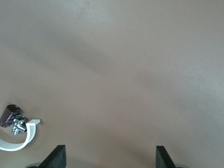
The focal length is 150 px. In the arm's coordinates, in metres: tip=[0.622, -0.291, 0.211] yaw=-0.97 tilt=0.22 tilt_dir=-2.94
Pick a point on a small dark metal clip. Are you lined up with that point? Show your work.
Small dark metal clip: at (10, 116)
Spot straight below the gripper: (123, 96)
Error right in the image: about -0.295 m
Error up in the image: about -0.051 m
Image right, in the arm's axes = (cos(yaw), sin(yaw)) = (cos(-0.97), sin(-0.97)) = (0.565, -0.825)
Image up, in the arm's axes = (-sin(yaw), cos(yaw)) = (0.825, 0.565)
Move = error right * image right + error up * image up = -0.295 * (0.565, -0.825) + (-0.051) * (0.825, 0.565) = (-0.209, 0.215) m
Target = tip + move = (0.622, -0.291) + (-0.209, 0.215) = (0.413, -0.076) m
Length of the move = sqrt((-0.209)^2 + 0.215^2) = 0.300 m
Lined up (within 0.02 m)? 0.300 >= 0.02, so no
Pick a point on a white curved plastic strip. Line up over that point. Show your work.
White curved plastic strip: at (19, 146)
Spot straight below the gripper: (123, 96)
Error right in the image: about -0.304 m
Error up in the image: about -0.150 m
Image right, in the arm's axes = (cos(yaw), sin(yaw)) = (cos(-0.97), sin(-0.97)) = (0.565, -0.825)
Image up, in the arm's axes = (-sin(yaw), cos(yaw)) = (0.825, 0.565)
Move = error right * image right + error up * image up = -0.304 * (0.565, -0.825) + (-0.150) * (0.825, 0.565) = (-0.296, 0.166) m
Target = tip + move = (0.622, -0.291) + (-0.296, 0.166) = (0.326, -0.125) m
Length of the move = sqrt((-0.296)^2 + 0.166^2) = 0.339 m
Lined up to begin with (within 0.02 m)? 0.339 >= 0.02, so no
